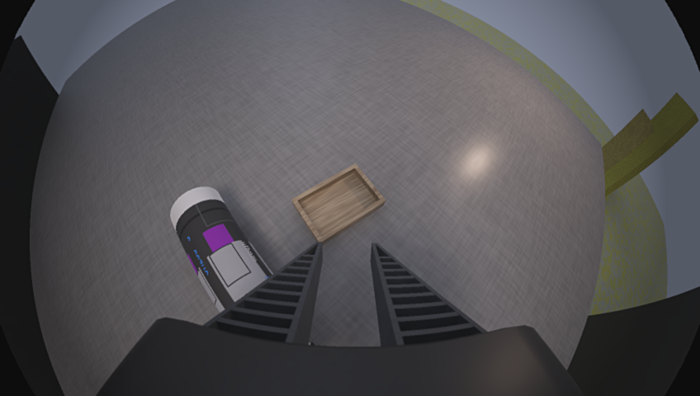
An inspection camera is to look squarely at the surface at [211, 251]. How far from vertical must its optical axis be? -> Approx. 5°
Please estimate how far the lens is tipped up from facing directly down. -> Approx. 26°
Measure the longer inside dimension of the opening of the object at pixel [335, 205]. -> Approx. 0.061 meters
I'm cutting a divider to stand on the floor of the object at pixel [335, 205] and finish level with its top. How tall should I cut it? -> Approx. 0.008 meters
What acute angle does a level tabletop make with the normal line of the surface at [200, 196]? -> Approx. 57°
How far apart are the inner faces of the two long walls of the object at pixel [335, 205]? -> Approx. 0.039 meters
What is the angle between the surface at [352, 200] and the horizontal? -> Approx. 0°
